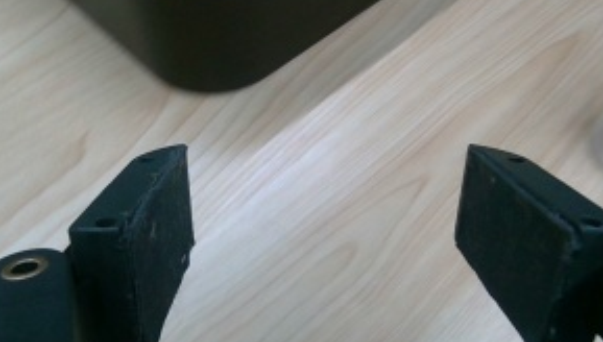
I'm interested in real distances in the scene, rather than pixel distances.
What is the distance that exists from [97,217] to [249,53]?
0.536 ft

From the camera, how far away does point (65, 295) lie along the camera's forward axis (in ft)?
0.211

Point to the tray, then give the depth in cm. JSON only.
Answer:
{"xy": [270, 34], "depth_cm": 22.5}

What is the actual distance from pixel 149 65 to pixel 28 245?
10.5cm

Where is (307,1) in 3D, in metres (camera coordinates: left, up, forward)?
(-0.003, 0.085, 0.232)

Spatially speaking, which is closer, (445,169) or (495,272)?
(495,272)

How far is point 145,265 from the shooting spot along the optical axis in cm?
7.7

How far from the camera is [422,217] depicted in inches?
7.93

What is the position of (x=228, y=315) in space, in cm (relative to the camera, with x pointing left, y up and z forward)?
(2.9, -5.7, 17.6)

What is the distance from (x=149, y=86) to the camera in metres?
0.241

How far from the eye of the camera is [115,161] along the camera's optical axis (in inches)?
8.45

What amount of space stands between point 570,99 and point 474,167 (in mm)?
178

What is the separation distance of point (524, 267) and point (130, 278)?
70 mm

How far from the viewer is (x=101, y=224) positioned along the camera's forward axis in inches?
2.92

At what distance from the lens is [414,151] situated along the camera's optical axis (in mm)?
221

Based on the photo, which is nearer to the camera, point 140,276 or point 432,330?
point 140,276

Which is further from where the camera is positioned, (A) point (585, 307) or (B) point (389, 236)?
(B) point (389, 236)

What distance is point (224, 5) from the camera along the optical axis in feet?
0.644
